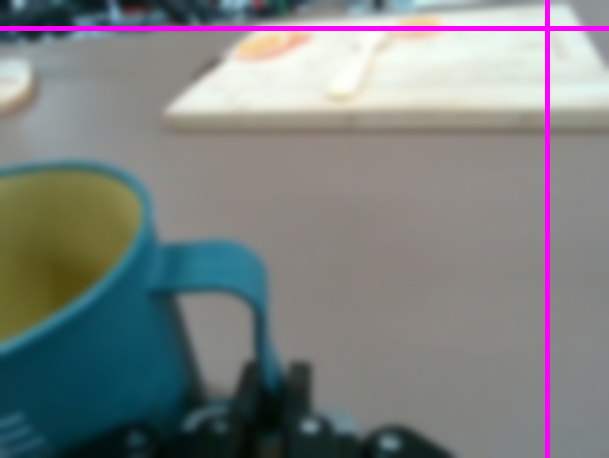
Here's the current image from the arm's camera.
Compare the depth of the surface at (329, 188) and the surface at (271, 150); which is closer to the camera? the surface at (329, 188)
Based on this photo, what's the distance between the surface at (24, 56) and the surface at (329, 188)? 60.1 cm
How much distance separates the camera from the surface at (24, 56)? 67.1 cm
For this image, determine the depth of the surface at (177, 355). 13.1 cm
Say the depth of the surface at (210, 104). 38.1 cm
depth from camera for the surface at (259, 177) 31.5 cm
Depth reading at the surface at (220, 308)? 22.4 cm
